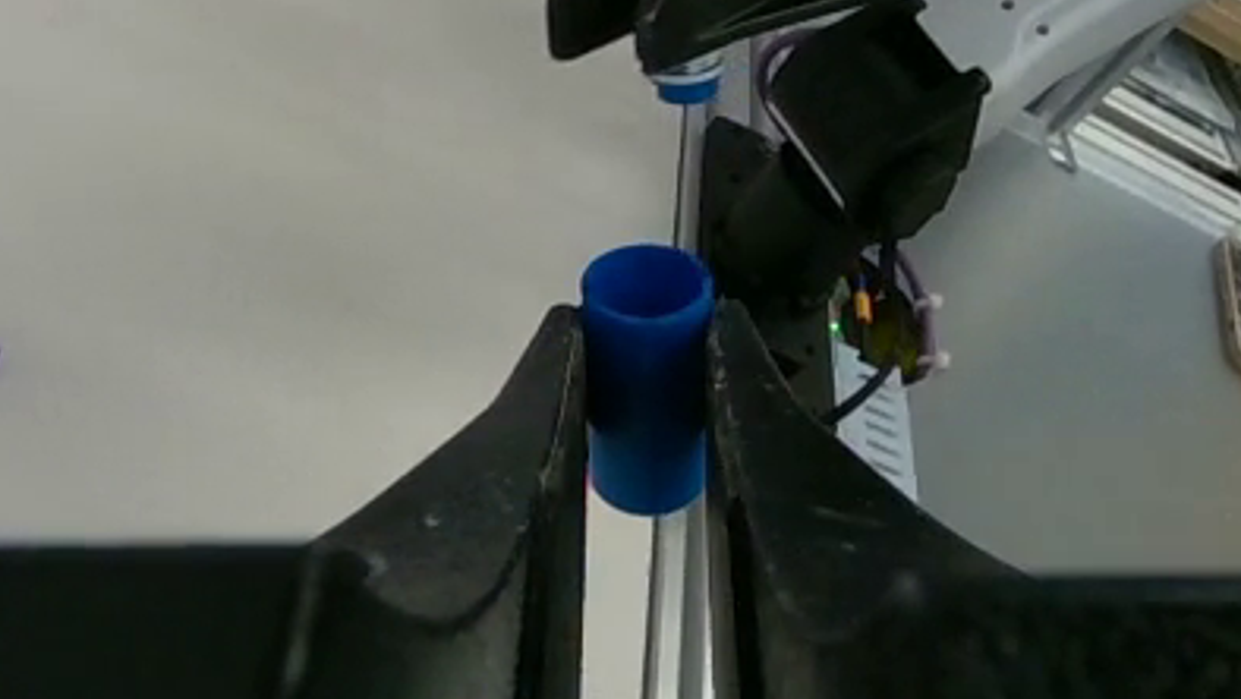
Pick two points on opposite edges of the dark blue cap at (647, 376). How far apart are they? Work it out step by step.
Actual size ≈ 3.2 cm
Edge pixels: (647, 244), (647, 514)
Size in the image = 514 - 244 = 270 px
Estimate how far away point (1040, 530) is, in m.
0.593
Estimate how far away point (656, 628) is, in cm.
44.7
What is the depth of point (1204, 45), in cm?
121.4
